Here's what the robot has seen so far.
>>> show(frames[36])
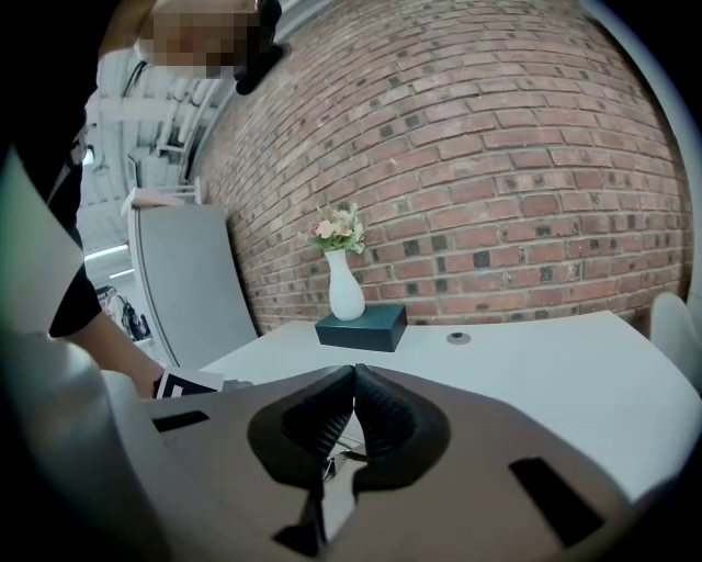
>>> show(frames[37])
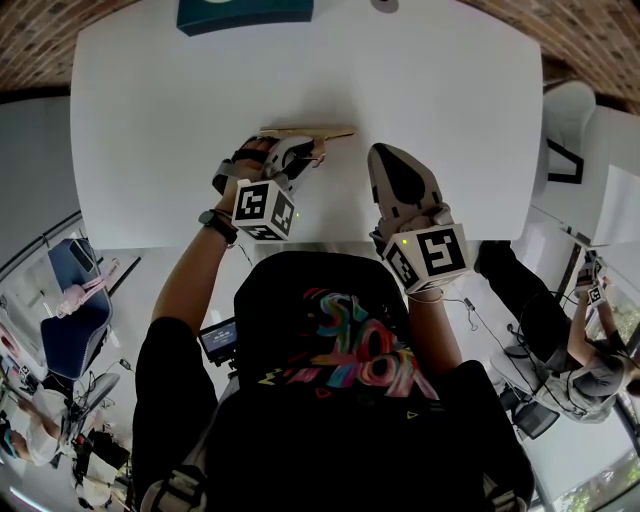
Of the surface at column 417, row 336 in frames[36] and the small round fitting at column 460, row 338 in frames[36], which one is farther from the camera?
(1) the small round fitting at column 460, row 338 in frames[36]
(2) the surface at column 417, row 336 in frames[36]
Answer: (2) the surface at column 417, row 336 in frames[36]
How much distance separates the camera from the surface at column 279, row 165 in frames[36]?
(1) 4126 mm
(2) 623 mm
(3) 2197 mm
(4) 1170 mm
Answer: (2) 623 mm
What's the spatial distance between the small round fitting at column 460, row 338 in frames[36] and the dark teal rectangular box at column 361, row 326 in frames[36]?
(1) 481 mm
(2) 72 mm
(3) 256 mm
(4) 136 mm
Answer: (3) 256 mm
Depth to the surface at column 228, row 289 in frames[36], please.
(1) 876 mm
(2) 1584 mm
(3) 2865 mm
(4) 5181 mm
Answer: (1) 876 mm
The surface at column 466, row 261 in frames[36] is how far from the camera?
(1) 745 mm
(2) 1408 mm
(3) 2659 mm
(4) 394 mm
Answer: (4) 394 mm
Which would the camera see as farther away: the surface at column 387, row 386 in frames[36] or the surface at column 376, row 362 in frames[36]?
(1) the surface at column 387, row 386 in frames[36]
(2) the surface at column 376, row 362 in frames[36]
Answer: (2) the surface at column 376, row 362 in frames[36]
